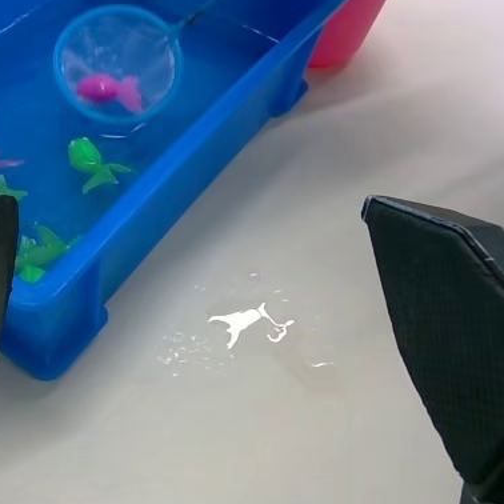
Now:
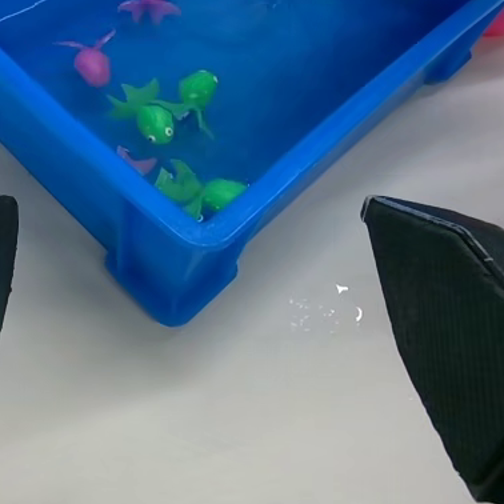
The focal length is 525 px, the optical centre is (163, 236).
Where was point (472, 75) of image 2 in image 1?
[311, 104]
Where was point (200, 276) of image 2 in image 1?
[65, 329]
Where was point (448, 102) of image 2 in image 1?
[293, 130]
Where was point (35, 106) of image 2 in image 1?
out of view
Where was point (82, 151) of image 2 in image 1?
out of view
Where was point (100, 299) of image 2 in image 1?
out of view
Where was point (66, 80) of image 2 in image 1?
out of view
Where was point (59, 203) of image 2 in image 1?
out of view
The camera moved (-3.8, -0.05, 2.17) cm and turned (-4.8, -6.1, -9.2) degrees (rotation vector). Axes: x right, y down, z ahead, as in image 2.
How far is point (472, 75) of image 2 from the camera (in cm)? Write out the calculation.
In image 1: (311, 104)
Lens distortion: too large to triangulate
Depth: about 34.3 cm
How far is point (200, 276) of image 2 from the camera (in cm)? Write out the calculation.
In image 1: (65, 329)
Lens distortion: small
With the camera's turn undone = (65, 329) rotated by (4.8, 6.1, 9.2) degrees = (113, 271)
Parallax in x = 113 - 200 = -87 px
Pixels from centre = 113 - 163 = -50 px
Depth = (focal length * move right - pixels from centre * move ahead) / parallax = (525 * (-3.8) - (-50) * 2.17) / (-87) = (-1995 - (-108.5)) / (-87) = -1886.5 / (-87) = 21.7 cm
